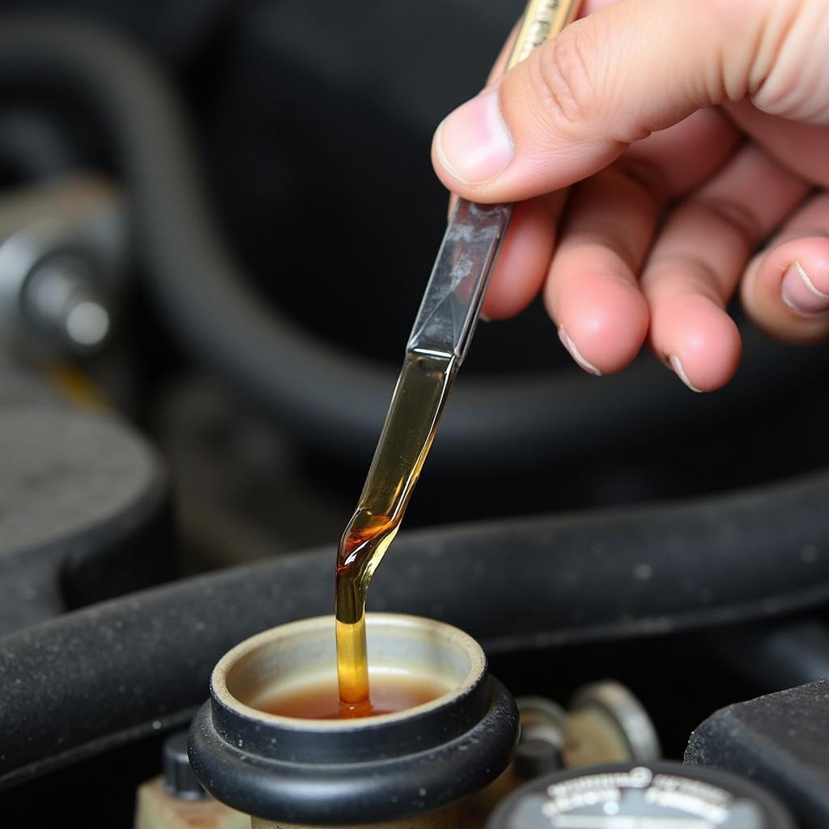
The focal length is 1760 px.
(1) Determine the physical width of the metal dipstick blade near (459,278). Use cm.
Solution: 1.2 cm.
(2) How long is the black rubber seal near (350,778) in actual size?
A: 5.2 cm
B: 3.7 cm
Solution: A
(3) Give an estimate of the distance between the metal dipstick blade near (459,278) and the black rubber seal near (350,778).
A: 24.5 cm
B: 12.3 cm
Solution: B
